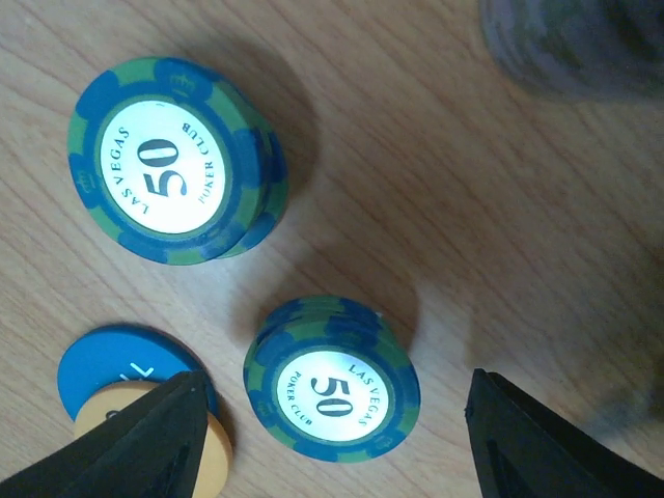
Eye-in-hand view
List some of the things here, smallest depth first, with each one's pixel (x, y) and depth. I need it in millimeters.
blue green poker chip: [168, 157], 77 mm
blue green poker chip: [326, 377], 90 mm
blue round token: [105, 356], 114 mm
beige round token: [217, 455], 118 mm

